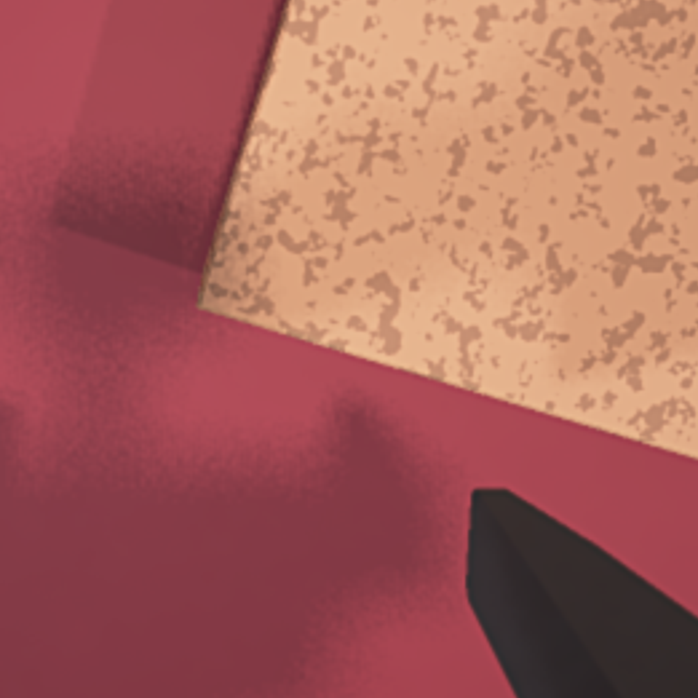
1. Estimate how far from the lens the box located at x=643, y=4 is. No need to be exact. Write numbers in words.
nineteen centimetres
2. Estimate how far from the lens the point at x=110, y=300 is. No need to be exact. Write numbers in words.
twenty-three centimetres
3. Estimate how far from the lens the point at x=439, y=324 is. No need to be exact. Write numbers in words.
twenty centimetres
